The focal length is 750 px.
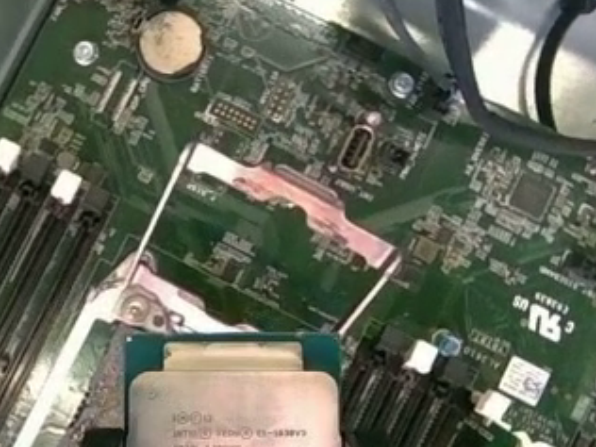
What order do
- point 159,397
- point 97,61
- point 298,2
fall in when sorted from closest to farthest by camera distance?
point 159,397 → point 97,61 → point 298,2

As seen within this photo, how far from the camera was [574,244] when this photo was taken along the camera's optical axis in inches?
9.76

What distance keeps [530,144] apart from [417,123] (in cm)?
3.4

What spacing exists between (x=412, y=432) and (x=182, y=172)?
0.106 meters

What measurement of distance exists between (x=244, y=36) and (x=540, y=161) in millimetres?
101

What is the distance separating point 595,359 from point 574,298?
19 mm

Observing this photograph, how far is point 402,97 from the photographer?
241 mm

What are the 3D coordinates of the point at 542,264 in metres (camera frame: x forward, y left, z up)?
(0.247, -0.075, -0.012)

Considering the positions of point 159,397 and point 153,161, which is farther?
point 153,161

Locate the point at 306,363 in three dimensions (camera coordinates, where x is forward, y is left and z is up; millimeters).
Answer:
(165, -1, -30)

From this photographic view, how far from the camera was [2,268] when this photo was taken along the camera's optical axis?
224 mm

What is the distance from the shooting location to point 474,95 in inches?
8.51

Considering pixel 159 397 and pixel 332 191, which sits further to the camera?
pixel 332 191

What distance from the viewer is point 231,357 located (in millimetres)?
163

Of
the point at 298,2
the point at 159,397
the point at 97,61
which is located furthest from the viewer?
the point at 298,2

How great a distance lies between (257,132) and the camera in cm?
23.6

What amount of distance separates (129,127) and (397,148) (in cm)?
8.3

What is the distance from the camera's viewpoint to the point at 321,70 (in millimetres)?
238

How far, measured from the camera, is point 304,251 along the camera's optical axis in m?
0.237

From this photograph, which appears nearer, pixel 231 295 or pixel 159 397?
pixel 159 397

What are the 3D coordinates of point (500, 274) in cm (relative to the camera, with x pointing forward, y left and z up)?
(24.5, -6.2, -1.5)

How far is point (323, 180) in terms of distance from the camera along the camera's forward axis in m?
0.238

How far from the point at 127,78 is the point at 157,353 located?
0.105 meters
